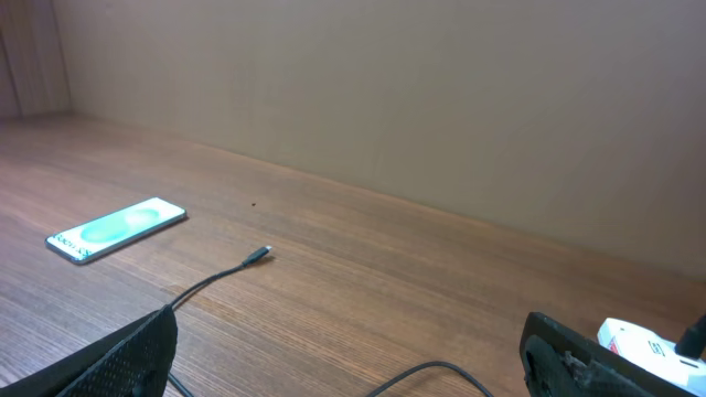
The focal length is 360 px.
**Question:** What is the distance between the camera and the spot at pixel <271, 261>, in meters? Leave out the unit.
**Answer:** 0.430

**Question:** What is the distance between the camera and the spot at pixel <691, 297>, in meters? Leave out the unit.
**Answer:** 0.475

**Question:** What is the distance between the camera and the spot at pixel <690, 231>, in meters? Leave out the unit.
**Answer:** 0.499

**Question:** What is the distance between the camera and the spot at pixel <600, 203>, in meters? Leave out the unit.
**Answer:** 0.530

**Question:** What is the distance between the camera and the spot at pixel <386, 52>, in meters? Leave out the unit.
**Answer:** 0.573

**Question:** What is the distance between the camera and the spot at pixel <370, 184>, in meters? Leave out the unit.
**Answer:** 0.665

